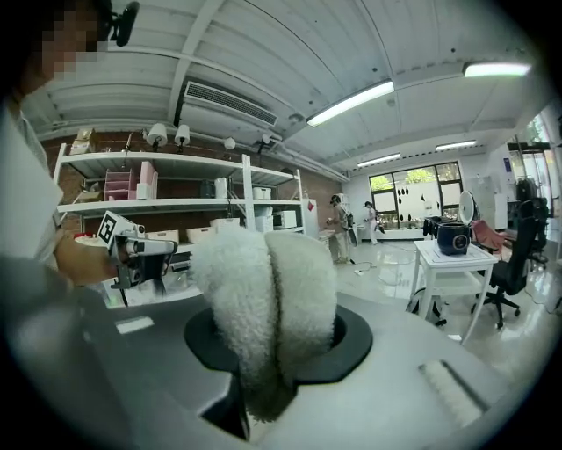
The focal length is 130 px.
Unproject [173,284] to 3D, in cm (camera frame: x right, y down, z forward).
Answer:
(-100.5, 59.6, 96.4)

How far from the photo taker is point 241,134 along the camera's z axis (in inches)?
73.19

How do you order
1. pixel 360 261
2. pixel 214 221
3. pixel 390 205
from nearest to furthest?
1. pixel 214 221
2. pixel 360 261
3. pixel 390 205

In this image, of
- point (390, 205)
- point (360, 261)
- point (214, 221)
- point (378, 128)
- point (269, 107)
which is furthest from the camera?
point (390, 205)

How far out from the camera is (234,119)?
4.923 ft

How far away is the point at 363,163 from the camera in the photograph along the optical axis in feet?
10.689

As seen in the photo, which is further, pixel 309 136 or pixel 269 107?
pixel 309 136

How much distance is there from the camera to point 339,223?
287.6cm

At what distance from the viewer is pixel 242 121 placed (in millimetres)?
1578

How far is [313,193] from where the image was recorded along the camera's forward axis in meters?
3.717

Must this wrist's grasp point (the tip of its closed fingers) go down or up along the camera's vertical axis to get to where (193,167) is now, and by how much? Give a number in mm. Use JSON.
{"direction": "up", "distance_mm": 630}

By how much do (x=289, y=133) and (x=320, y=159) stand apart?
1.912 meters

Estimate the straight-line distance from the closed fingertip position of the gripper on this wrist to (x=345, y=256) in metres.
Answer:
3.297

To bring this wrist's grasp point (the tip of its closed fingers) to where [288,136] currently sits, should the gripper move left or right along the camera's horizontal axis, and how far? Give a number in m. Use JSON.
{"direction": "right", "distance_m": 0.140}

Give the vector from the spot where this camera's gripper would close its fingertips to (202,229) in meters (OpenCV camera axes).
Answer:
(-0.751, 0.038, 1.056)

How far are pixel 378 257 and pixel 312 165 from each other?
9.626 feet

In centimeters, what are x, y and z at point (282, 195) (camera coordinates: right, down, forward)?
(1.8, -52.4, 277.0)

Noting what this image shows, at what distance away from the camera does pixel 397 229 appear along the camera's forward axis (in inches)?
157.01

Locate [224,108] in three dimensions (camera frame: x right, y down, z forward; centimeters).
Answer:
(-73.6, -144.2, 133.5)

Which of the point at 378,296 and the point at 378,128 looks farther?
the point at 378,128

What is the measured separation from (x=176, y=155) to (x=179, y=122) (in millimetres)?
841

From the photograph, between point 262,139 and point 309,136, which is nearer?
point 262,139

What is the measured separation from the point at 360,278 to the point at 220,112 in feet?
11.093

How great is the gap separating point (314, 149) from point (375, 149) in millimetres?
1582

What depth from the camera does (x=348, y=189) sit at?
5152 millimetres

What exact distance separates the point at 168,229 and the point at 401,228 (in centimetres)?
646.5

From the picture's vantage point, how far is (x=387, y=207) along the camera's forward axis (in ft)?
14.163
